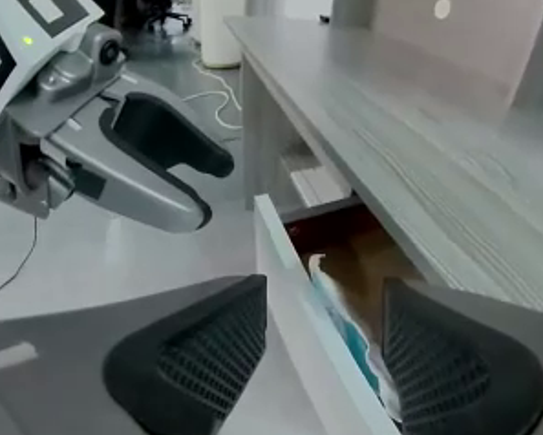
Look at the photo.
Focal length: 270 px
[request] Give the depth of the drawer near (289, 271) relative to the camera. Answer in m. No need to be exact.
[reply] 0.18 m
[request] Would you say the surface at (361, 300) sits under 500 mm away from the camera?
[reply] yes
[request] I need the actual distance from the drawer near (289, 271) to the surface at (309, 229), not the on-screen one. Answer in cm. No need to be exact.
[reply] 9 cm
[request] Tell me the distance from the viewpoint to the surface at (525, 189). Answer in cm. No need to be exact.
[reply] 15 cm
